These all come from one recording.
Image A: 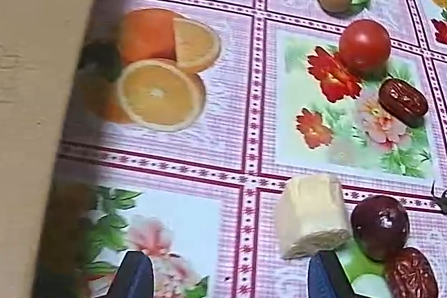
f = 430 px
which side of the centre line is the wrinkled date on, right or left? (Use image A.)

right

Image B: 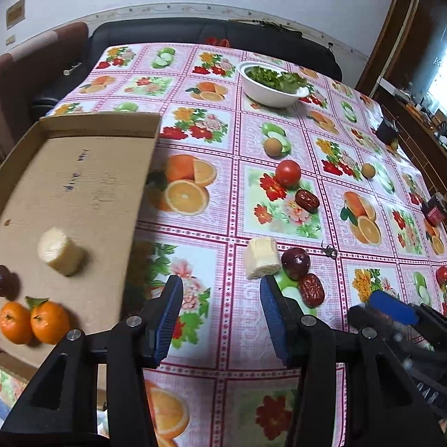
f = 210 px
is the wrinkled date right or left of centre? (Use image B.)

right

